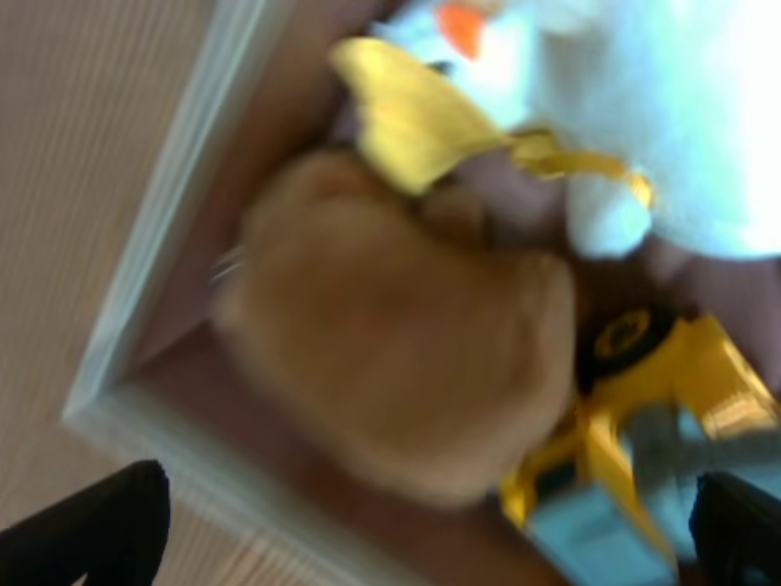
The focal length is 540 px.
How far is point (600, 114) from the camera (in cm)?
11.9
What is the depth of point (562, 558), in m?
0.163
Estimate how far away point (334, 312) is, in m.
0.131
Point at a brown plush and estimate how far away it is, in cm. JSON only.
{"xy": [397, 327], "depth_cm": 13.2}
